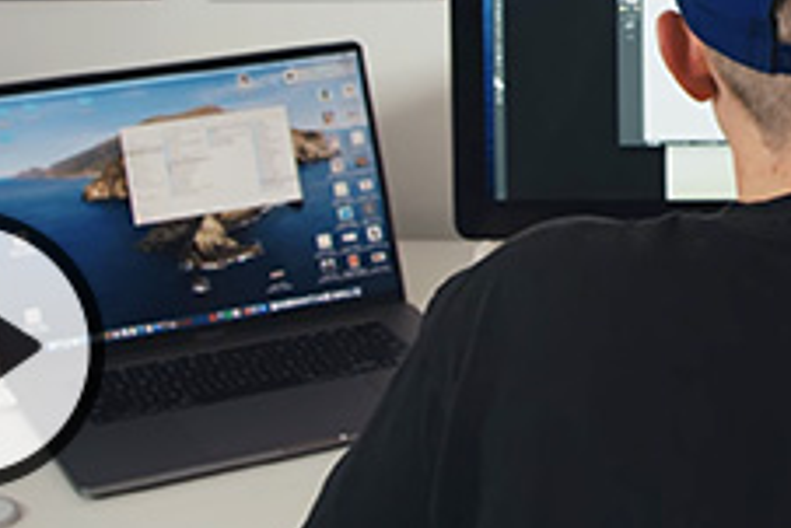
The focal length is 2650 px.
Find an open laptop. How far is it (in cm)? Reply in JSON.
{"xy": [208, 250], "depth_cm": 218.5}
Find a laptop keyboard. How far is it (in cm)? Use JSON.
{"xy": [243, 372], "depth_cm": 212.0}
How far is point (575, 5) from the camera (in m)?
2.180
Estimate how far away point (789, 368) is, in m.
1.561
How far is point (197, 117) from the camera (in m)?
2.206
